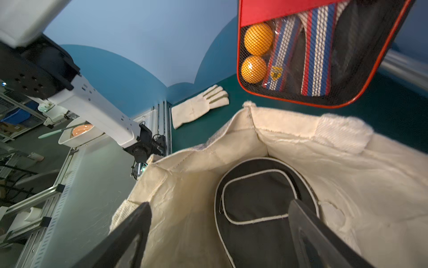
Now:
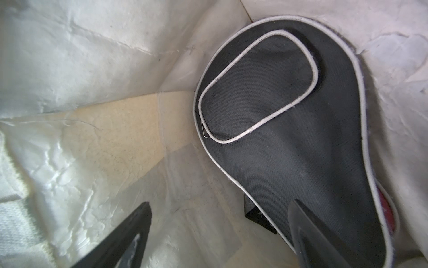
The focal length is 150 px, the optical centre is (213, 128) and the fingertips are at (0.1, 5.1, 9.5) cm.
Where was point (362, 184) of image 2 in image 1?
out of view
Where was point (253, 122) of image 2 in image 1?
[256, 217]
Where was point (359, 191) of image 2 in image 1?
out of view
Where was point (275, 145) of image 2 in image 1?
[266, 239]
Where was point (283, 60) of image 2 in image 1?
[281, 188]
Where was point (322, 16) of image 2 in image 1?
[304, 175]
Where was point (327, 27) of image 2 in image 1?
[306, 182]
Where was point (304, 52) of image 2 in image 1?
[292, 189]
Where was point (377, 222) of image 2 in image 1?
out of view
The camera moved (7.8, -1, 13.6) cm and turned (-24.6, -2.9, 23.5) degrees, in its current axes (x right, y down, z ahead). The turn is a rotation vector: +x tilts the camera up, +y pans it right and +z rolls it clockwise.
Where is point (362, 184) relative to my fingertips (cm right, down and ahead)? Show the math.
In image 1: out of view, so can't triangulate
Depth by eye ~ 14.5 cm
Right of the camera ~ 14.4 cm
Down from the camera ~ 5.1 cm
From the fingertips = (right, down, depth) - fingertips = (14.4, 5.1, 14.5) - (0.1, 5.1, 9.5) = (14.3, 0.0, 5.0) cm
Between the fingers? no
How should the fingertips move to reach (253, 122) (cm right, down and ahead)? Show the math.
In image 1: (256, 217)
Lens distortion: small, but non-square pixels can throw off triangulation
Depth by eye ~ 18.9 cm
Right of the camera = (x - centre x) * depth / focal length = (253 - 213) * 18.9 / 150 = 5.0 cm
Down from the camera = (y - centre y) * depth / focal length = (122 - 128) * 18.9 / 150 = -0.8 cm
From the fingertips = (right, down, depth) - fingertips = (5.0, -0.8, 18.9) - (0.1, 5.1, 9.5) = (4.9, -5.9, 9.4) cm
Between the fingers? no
